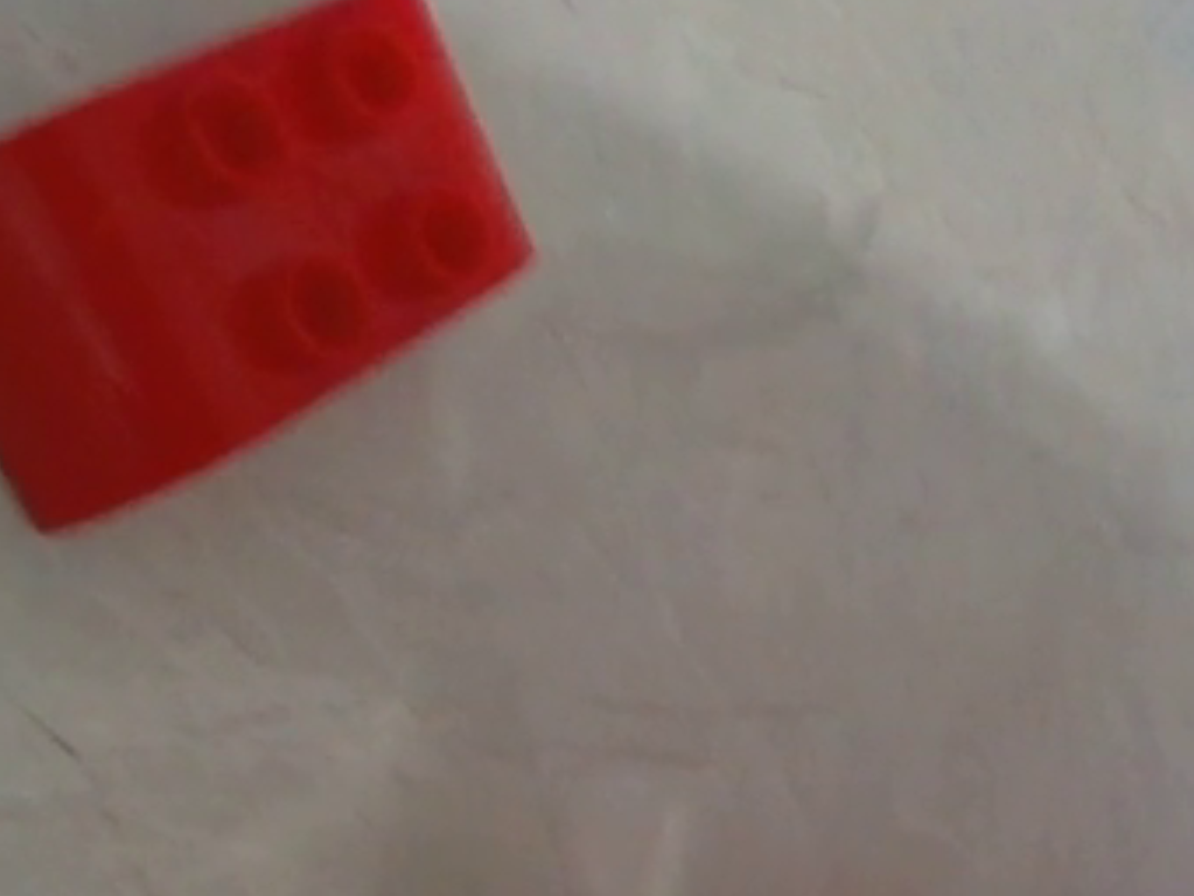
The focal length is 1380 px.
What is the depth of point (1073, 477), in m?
0.248
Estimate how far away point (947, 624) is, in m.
0.219
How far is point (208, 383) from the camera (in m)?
0.118
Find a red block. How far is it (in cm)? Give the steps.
Location: (201, 250)
Edge pixels: (126, 82), (293, 417)
Span in the image = sqrt((293 - 126)^2 + (417 - 82)^2) = 374 px
Physical span: about 3.1 cm
Distance = focal length * physical span / span in the image = 1380 * 3.1 / 374 = 11.4 cm
